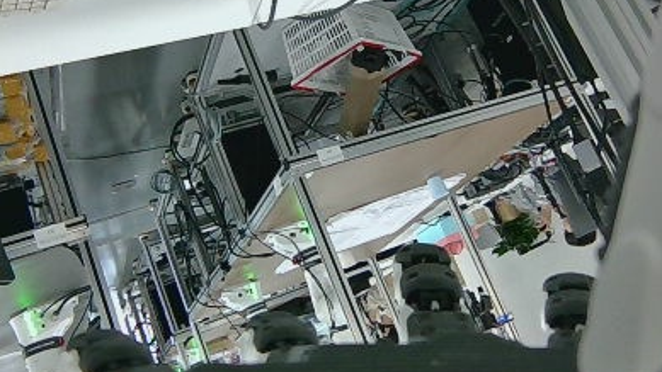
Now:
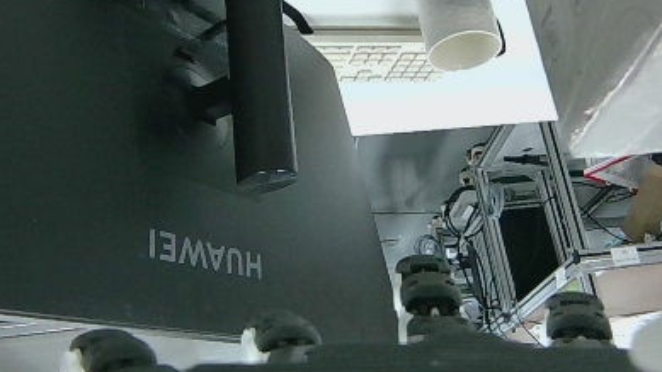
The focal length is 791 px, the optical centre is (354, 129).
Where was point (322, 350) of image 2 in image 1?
on the gripper
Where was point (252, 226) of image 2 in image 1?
out of view
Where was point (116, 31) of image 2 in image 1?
out of view
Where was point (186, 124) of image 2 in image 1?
out of view
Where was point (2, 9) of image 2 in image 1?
out of view
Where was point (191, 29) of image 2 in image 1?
out of view
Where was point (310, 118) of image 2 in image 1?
out of view
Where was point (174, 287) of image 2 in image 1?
out of view
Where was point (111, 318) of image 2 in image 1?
out of view
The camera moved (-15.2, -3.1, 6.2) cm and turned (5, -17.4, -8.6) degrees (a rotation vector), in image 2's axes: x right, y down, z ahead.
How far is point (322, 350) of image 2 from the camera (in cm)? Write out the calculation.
Match in image 1: it moves with the camera, so can't triangulate
Depth ≈ 12.4 cm
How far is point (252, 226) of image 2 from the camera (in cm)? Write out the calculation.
Match in image 1: out of view, so can't triangulate
Depth ≈ 56.7 cm
